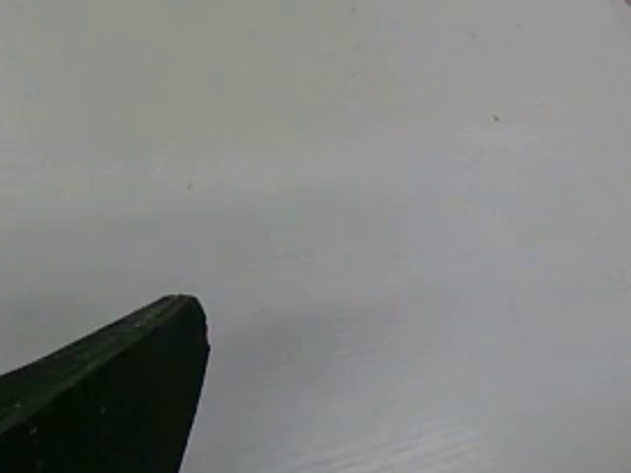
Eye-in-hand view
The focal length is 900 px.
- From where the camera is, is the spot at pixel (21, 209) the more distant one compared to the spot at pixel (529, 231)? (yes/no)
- no
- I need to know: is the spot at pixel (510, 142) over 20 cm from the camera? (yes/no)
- yes
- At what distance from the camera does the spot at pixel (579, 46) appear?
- around 38.2 cm
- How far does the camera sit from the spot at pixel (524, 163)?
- around 36.9 cm
